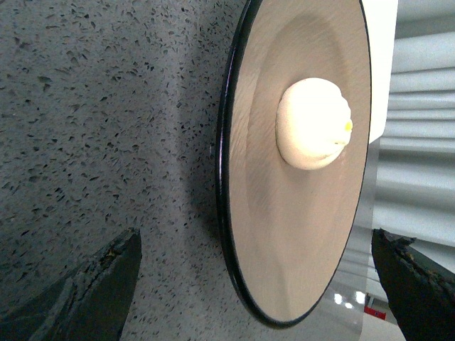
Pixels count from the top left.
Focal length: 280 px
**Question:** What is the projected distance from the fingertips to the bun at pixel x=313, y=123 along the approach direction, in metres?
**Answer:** ~0.08 metres.

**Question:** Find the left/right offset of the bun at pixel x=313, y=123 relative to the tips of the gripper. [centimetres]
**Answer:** 4 centimetres right.

